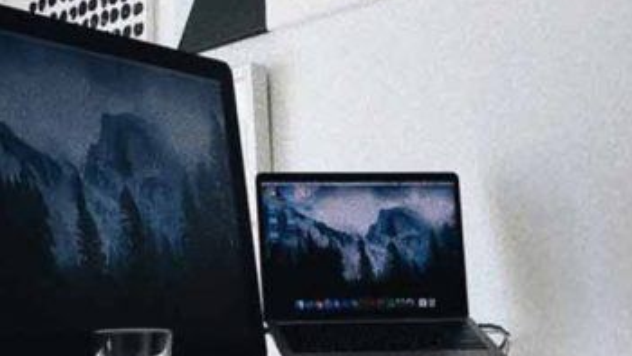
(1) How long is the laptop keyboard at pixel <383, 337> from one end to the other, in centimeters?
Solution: 29.2cm
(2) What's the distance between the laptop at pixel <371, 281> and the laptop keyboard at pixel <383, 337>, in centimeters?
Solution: 10.0cm
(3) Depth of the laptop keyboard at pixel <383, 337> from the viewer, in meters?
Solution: 2.687m
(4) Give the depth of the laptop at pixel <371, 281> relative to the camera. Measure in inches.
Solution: 107.8in
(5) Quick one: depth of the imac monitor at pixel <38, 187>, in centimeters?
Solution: 238.9cm
